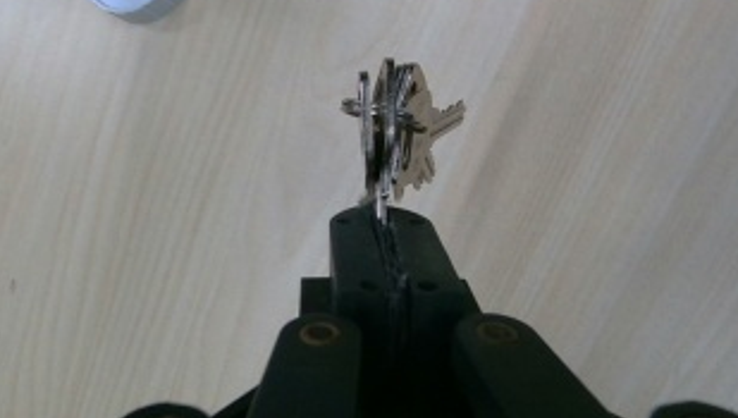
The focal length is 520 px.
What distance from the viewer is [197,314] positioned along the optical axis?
0.257 metres

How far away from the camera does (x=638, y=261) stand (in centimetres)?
20.6

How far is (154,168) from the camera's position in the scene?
0.847ft

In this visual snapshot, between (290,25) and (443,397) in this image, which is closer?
(443,397)

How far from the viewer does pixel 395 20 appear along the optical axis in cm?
22.4

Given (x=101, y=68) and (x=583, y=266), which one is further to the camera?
(x=101, y=68)

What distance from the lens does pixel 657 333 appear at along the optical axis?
20.5cm

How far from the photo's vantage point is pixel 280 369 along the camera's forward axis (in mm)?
64

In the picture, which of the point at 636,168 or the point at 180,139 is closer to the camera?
the point at 636,168

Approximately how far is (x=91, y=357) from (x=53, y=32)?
18.0 cm

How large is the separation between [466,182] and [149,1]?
0.169 metres

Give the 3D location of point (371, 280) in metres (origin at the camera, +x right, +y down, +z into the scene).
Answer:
(0.000, 0.012, 0.085)

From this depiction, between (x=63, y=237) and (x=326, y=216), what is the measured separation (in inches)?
6.13

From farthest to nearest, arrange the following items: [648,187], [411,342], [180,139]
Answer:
1. [180,139]
2. [648,187]
3. [411,342]

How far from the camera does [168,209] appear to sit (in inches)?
10.14

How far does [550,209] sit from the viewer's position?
21.3 cm

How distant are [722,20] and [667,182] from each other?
61 millimetres

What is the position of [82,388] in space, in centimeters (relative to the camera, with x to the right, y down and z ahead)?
(-16.2, 10.1, 27.9)

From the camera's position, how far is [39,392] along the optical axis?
287 millimetres

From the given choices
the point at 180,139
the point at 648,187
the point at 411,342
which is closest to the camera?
the point at 411,342

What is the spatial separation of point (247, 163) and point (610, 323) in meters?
0.171

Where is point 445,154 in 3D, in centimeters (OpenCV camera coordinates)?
(3.2, -2.3, 22.2)

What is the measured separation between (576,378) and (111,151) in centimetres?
26.3
